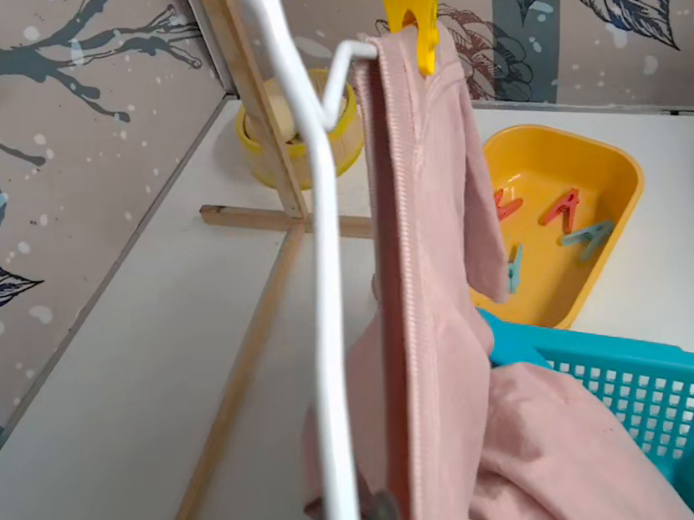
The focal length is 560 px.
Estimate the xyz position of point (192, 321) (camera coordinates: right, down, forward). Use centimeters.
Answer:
(-17.3, 6.1, 64.1)

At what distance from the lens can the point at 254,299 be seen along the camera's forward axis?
640mm

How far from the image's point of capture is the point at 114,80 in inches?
29.29

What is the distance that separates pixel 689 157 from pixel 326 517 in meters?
0.69

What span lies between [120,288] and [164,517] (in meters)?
0.28

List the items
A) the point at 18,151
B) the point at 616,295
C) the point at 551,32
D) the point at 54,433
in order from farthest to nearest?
the point at 551,32
the point at 18,151
the point at 54,433
the point at 616,295

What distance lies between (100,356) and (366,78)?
58.8cm

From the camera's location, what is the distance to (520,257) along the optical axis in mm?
593

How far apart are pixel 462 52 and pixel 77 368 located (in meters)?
0.62

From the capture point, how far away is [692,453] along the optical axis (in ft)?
1.42

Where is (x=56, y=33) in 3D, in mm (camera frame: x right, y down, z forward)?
(-350, -257, 657)

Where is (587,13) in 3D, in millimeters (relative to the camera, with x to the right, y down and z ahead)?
(302, -293, 687)

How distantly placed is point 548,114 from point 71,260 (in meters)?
0.63

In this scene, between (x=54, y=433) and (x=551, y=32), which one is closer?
(x=54, y=433)

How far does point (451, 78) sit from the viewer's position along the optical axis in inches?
8.32

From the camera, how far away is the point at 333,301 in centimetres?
8.9

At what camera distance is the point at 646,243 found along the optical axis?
22.88 inches

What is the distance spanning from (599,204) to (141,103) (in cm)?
61.3

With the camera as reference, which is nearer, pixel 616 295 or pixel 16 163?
pixel 616 295

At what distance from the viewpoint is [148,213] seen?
0.80 metres

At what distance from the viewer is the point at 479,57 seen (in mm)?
781

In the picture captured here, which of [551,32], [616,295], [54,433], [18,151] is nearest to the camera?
[616,295]
